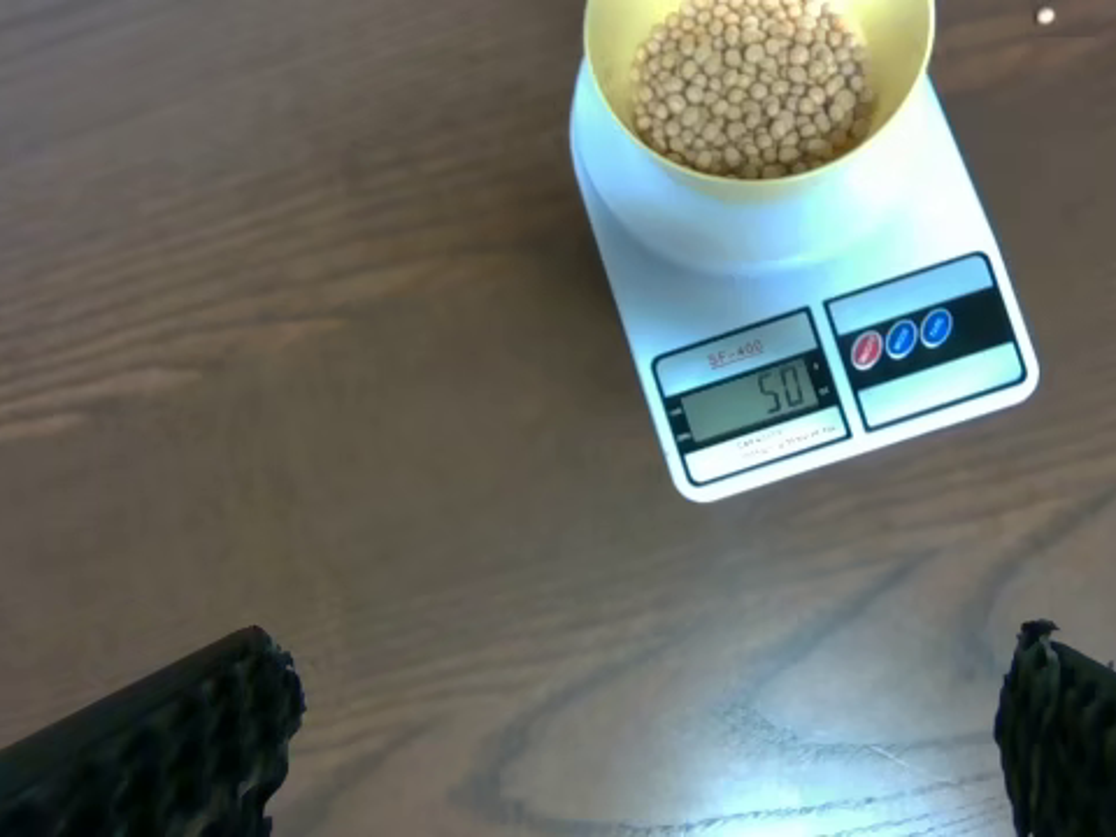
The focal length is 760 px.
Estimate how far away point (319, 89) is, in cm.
36.6
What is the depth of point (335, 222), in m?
0.35
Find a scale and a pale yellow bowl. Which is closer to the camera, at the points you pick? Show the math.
Scale: at (821, 312), depth: about 30.3 cm
Pale yellow bowl: at (893, 59), depth: about 27.3 cm
Depths: 27.3 < 30.3
Answer: pale yellow bowl
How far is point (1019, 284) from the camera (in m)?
0.32
